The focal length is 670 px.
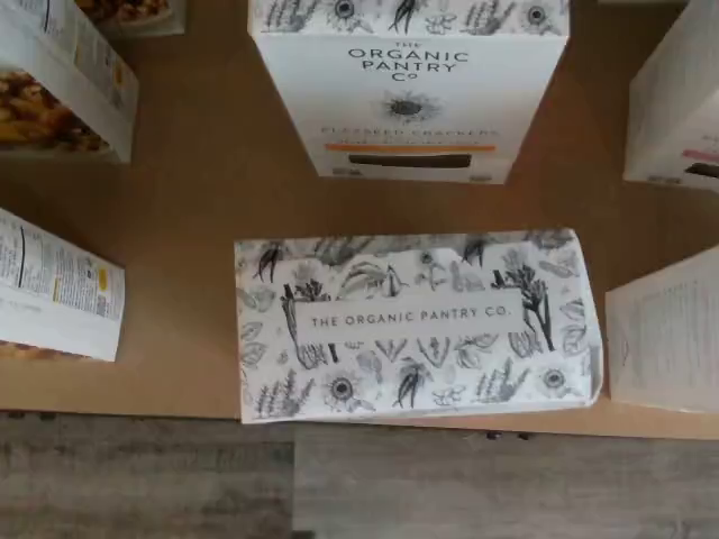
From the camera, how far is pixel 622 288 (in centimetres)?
37.7

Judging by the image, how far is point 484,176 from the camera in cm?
41.6

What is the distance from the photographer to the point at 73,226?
17.10 inches

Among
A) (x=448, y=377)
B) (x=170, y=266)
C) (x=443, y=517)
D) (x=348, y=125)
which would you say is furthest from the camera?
(x=443, y=517)

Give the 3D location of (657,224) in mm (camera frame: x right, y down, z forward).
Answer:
(177, -36, 419)

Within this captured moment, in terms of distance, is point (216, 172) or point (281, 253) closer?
point (281, 253)

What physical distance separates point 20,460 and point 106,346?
0.153m

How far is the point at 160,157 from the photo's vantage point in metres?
0.440

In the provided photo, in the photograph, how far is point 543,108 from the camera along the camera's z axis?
44.0 cm

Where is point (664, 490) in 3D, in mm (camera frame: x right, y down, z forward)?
(199, 140, 460)

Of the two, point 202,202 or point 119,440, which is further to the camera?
point 119,440

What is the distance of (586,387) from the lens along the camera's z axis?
0.226 meters

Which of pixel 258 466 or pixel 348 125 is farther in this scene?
pixel 258 466

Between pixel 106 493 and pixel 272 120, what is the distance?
283 mm

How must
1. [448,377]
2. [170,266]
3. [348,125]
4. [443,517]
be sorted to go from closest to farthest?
1. [448,377]
2. [348,125]
3. [170,266]
4. [443,517]

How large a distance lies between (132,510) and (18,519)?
81 millimetres

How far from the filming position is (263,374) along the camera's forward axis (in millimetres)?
232

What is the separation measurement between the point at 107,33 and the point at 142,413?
0.814 ft

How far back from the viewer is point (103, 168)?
44.1 cm

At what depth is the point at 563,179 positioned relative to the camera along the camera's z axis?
429mm

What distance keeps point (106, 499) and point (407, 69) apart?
1.209 feet

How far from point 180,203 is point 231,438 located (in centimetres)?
16.9

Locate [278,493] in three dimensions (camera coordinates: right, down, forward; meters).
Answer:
(-0.063, 0.147, 0.472)
